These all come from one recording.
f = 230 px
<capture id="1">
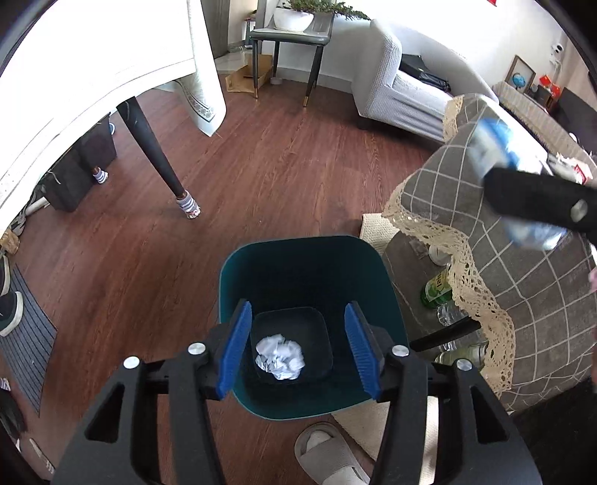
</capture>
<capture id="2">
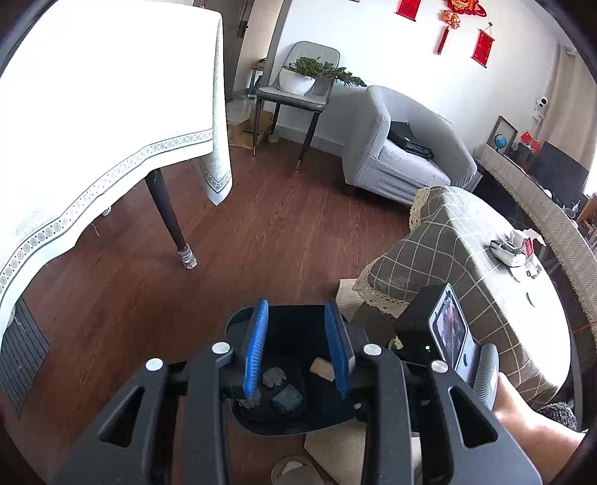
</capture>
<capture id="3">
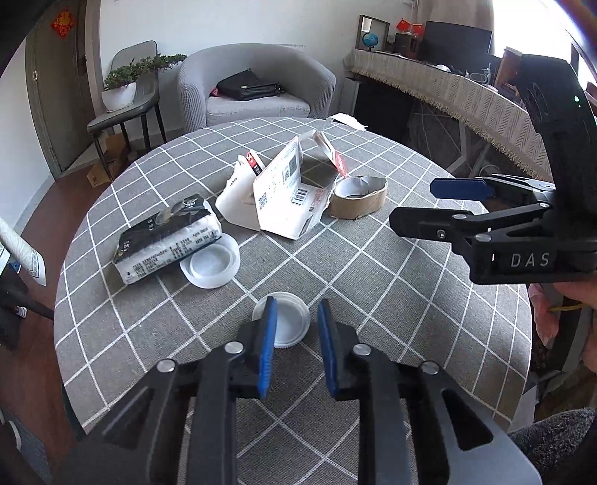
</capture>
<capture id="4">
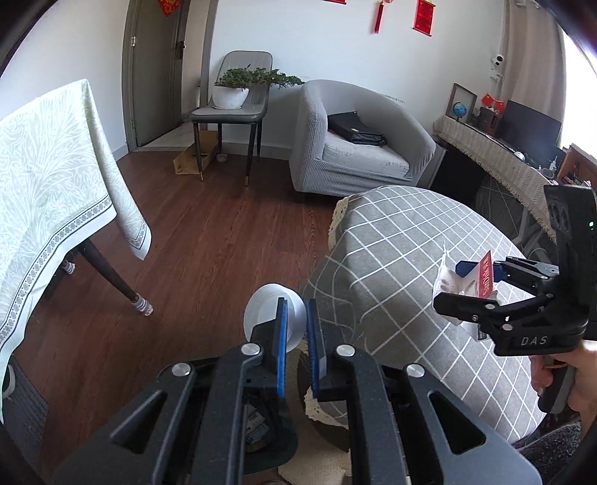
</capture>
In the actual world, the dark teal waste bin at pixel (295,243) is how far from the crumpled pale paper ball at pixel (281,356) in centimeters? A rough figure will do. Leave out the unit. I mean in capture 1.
27
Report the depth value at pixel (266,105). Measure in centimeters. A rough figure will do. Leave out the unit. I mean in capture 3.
87
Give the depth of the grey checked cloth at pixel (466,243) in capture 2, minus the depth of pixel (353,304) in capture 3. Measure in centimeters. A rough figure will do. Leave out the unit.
11
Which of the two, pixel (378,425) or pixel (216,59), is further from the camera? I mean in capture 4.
pixel (216,59)
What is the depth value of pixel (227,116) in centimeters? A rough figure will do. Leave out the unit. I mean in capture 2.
184
